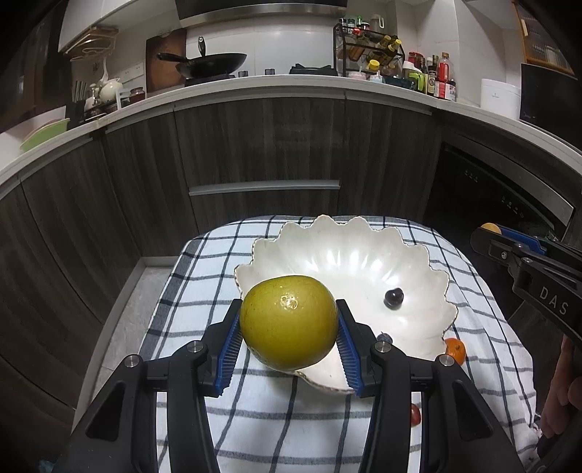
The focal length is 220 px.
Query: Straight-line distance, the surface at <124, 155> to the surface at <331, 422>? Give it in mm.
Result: Approx. 1019 mm.
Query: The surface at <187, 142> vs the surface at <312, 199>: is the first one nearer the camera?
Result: Yep.
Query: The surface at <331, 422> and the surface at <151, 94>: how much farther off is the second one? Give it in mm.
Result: Approx. 720 mm.
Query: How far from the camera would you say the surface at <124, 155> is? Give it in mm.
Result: Approx. 663 mm.
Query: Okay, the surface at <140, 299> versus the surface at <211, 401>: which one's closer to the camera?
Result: The surface at <211, 401>.
